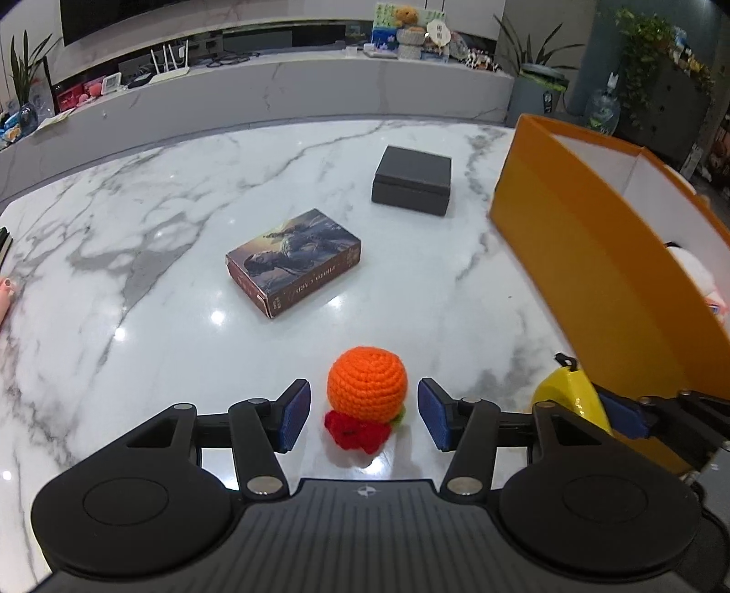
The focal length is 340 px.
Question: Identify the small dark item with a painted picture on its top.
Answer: It is a small rectangular box with dark artwork on it.

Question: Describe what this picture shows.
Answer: A black two-fingered gripper reaches toward a round orange knitted object on a white marble table, with two small boxes and a large orange-sided bin nearby.

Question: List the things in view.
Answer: Gripper, orange knitted ball, illustrated box, dark box, orange bin, marble table, plants

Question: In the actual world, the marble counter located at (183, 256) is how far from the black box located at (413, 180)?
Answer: around 21.6 centimetres

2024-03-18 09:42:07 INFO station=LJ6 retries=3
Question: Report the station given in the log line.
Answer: The station is LJ6.

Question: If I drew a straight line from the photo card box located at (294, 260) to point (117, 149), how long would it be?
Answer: around 173.5 centimetres

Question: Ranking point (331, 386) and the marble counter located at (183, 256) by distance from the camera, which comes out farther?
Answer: the marble counter located at (183, 256)

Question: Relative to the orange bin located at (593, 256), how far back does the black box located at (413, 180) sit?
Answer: around 9.9 centimetres

